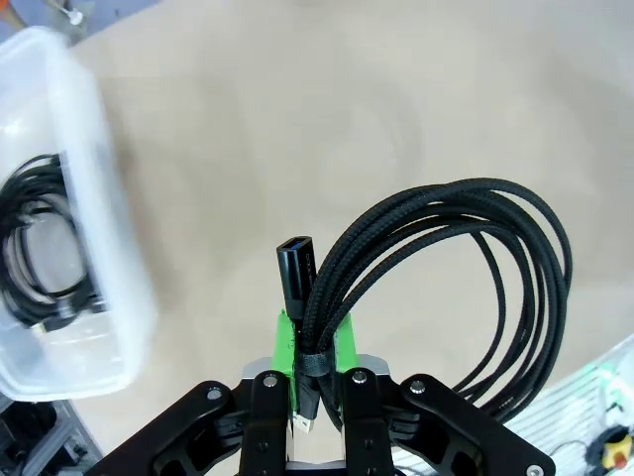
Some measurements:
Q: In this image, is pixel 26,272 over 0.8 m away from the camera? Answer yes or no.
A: No
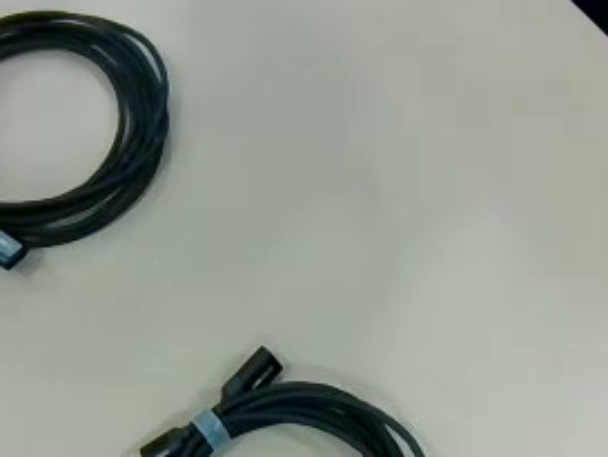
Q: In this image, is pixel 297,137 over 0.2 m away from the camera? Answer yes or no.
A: Yes
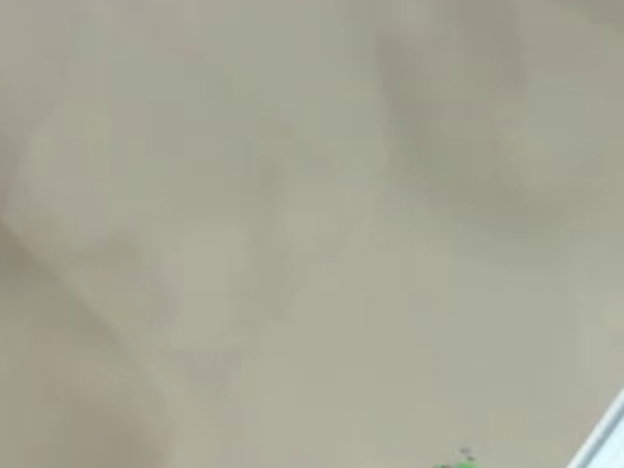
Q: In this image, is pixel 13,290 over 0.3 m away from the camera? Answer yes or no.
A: Yes
